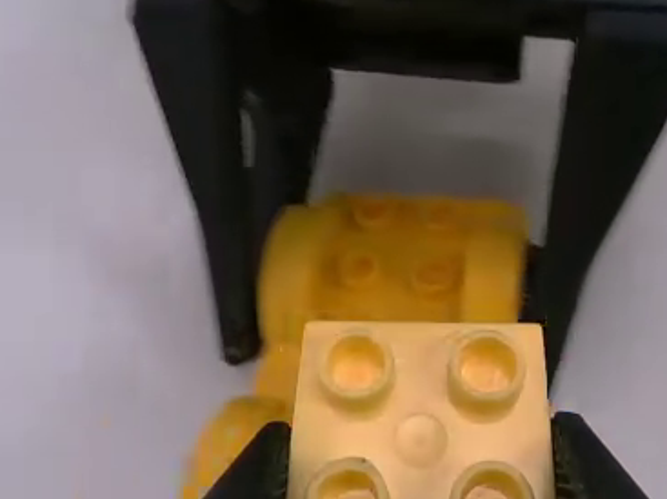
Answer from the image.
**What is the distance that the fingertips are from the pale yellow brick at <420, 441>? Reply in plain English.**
Right now, the pale yellow brick at <420, 441> is 0.4cm from the gripper tips.

